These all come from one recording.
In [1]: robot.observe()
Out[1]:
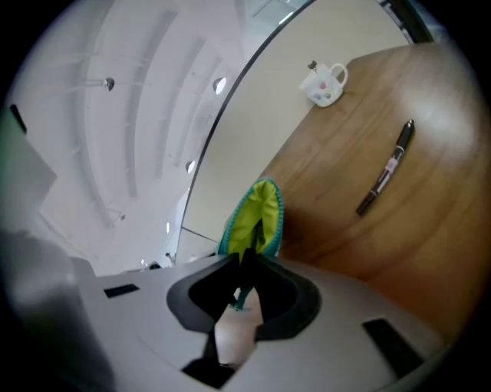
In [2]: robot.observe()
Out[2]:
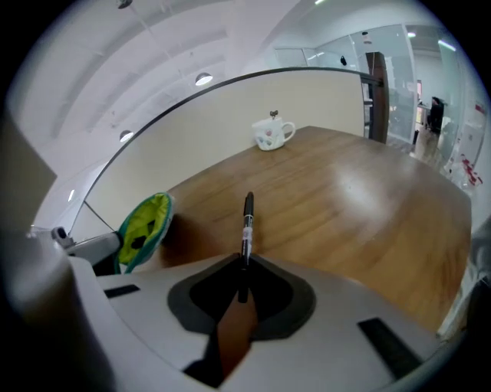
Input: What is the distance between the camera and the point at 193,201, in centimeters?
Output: 29
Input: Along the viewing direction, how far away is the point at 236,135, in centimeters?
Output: 41
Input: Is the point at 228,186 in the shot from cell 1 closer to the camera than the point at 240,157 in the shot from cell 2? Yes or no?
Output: no
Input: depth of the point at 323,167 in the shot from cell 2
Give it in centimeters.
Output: 20
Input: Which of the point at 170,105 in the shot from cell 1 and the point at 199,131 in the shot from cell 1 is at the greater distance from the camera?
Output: point at 199,131 in the shot from cell 1
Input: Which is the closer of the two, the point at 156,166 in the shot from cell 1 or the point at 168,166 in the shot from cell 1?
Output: point at 156,166 in the shot from cell 1
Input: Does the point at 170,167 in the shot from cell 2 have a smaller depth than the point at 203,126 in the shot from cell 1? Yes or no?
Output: yes
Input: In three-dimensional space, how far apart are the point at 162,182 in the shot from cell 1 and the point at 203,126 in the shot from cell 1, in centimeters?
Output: 270
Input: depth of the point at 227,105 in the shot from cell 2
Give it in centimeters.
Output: 35
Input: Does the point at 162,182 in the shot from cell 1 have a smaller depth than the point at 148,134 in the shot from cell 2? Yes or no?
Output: no
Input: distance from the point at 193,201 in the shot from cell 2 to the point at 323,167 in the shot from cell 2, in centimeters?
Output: 31
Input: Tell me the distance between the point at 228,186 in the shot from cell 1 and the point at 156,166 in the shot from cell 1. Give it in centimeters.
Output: 449
